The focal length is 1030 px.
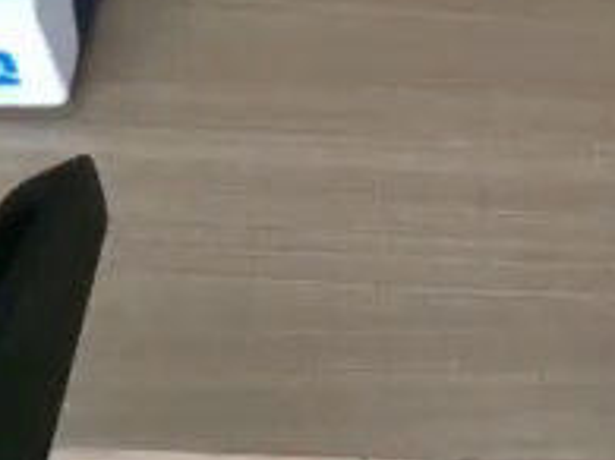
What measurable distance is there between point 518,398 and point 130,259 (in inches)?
6.07

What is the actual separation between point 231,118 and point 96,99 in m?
0.06

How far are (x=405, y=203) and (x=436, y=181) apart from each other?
1.7 cm

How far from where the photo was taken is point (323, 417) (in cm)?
35.8

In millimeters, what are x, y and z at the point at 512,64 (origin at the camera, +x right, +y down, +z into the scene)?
(91, -73, 448)

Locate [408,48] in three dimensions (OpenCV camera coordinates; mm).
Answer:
(46, -81, 456)

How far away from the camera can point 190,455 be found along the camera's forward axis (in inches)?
13.97

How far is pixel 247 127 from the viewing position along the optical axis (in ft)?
1.43

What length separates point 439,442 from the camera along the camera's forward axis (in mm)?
348

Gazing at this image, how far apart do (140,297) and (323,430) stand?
0.09 metres

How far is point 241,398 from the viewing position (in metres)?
0.36

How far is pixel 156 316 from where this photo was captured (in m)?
0.39

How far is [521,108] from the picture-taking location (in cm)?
43.3

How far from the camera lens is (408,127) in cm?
43.0

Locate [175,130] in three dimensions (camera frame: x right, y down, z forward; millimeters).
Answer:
(-53, -41, 435)

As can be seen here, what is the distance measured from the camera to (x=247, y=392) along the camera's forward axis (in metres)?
0.37
